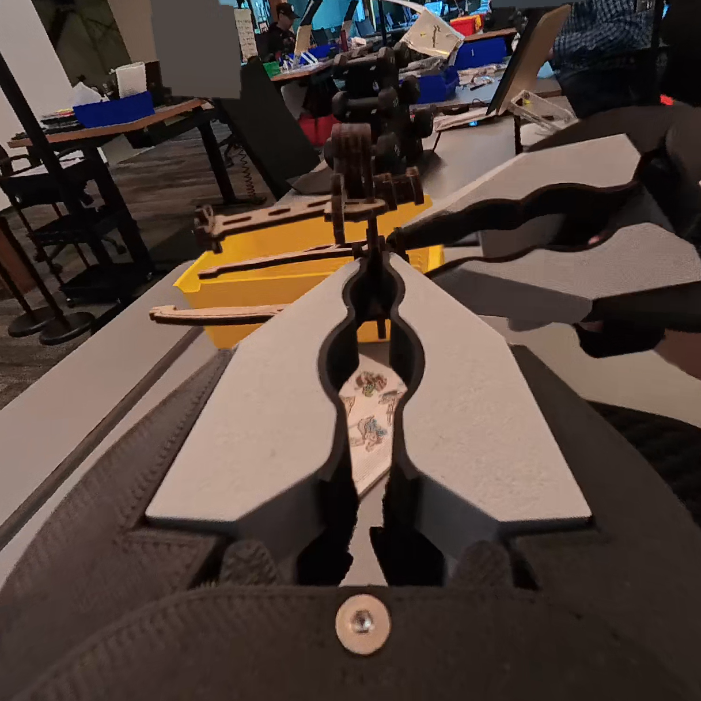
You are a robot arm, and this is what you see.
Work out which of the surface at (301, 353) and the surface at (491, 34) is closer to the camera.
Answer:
surface at (301, 353)
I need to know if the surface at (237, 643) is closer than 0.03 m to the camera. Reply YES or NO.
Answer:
NO.
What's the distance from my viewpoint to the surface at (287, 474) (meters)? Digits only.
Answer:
0.074
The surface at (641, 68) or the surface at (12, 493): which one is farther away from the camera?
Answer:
surface at (641, 68)
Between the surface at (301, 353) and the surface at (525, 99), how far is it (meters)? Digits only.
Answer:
1.471
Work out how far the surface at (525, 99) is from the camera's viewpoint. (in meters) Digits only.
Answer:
1.253
